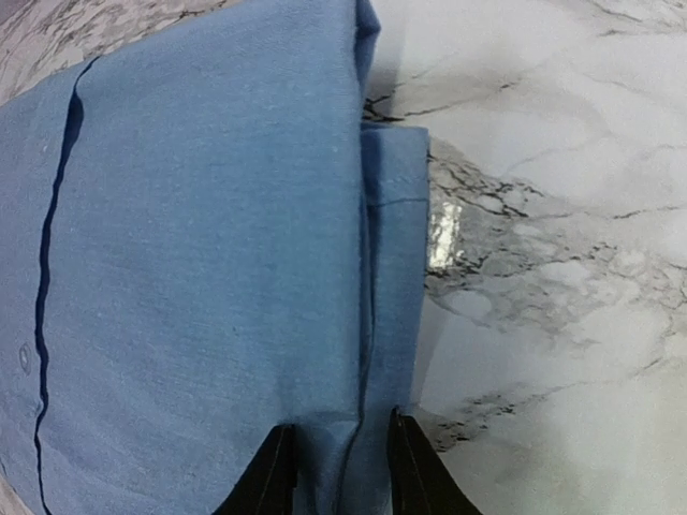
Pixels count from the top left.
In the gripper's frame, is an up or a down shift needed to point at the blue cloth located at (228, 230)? up
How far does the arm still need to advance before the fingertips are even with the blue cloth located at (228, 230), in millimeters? 37 mm
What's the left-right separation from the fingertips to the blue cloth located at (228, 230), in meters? 0.032 m to the left
